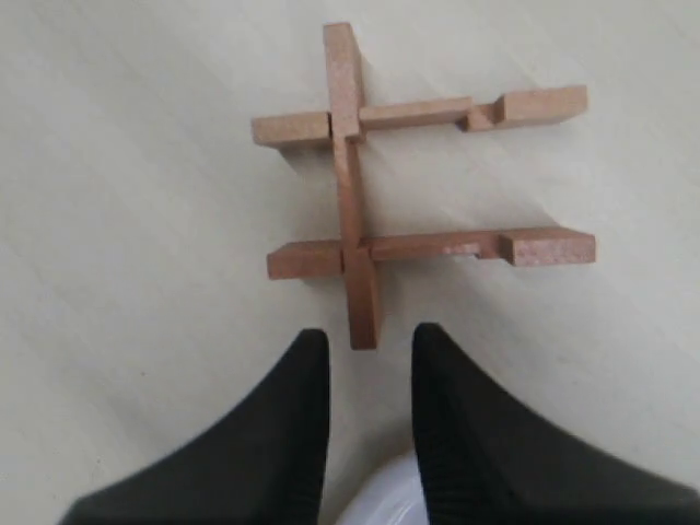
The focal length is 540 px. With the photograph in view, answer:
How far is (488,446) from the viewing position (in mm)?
68

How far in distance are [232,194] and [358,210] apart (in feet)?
0.129

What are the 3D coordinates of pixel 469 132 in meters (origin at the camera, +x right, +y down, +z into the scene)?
(0.032, -0.029, 0.144)

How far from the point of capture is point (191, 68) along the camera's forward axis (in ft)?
0.488

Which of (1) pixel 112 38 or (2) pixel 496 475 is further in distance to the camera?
(1) pixel 112 38

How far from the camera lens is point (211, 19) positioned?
0.481 ft

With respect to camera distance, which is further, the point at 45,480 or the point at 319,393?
the point at 45,480

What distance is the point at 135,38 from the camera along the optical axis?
0.149 meters

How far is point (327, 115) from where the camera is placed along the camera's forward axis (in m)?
0.125

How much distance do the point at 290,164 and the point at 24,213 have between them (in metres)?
0.079

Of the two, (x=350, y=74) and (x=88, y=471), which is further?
(x=88, y=471)

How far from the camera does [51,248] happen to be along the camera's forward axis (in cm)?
15.8

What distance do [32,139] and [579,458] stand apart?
15.8 centimetres

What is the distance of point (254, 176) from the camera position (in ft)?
0.494

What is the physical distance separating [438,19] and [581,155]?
52 millimetres

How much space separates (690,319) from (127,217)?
6.18 inches

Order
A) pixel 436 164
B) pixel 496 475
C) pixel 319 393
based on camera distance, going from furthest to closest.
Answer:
pixel 436 164 → pixel 319 393 → pixel 496 475

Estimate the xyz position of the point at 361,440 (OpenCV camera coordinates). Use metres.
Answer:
(0.004, 0.057, 0.155)

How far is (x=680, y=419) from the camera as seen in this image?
14.7 cm

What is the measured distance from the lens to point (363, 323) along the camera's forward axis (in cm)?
12.7

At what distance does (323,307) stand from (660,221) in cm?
9.3

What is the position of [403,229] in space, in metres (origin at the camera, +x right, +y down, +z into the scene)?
(0.015, -0.003, 0.148)

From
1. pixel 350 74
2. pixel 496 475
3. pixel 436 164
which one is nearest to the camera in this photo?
pixel 496 475
